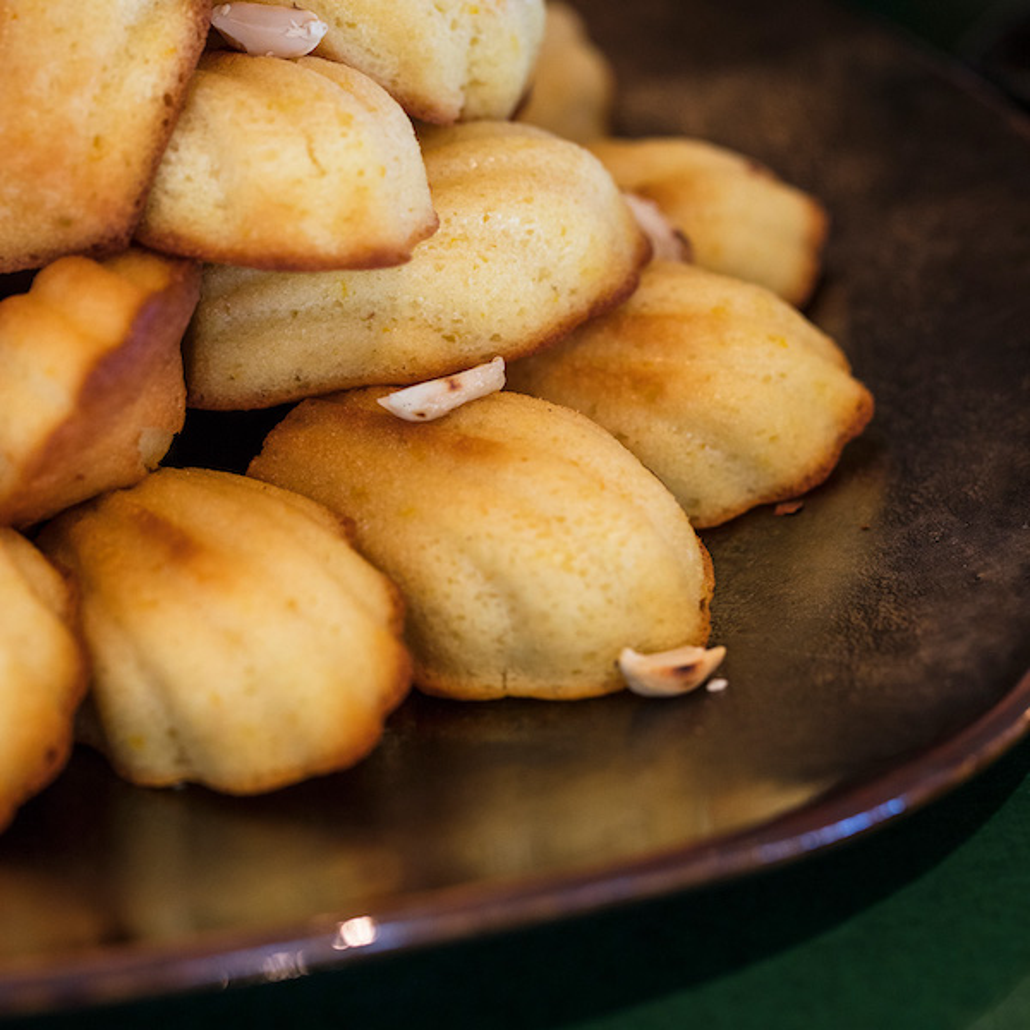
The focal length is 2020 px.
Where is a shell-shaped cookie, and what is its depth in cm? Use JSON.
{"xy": [503, 538], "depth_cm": 26.4}
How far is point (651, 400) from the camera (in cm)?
29.6
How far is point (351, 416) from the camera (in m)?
0.281
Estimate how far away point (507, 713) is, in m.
0.266
